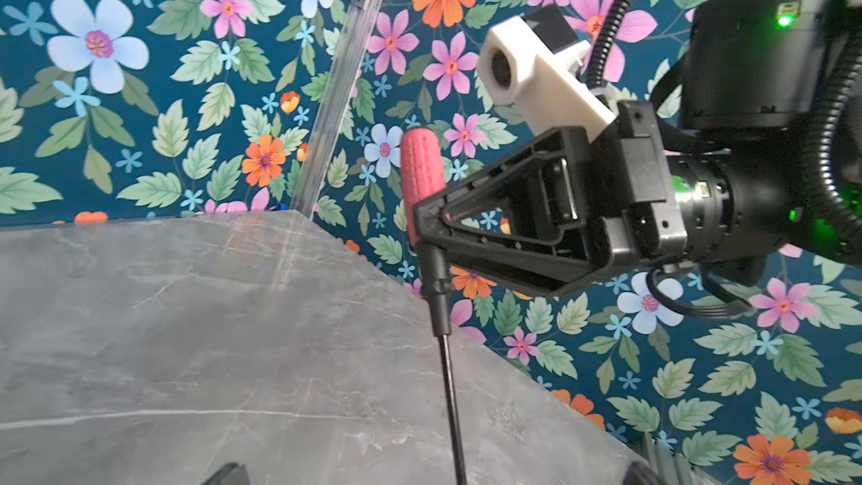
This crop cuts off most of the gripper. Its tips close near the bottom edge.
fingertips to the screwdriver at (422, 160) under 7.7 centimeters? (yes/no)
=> No.
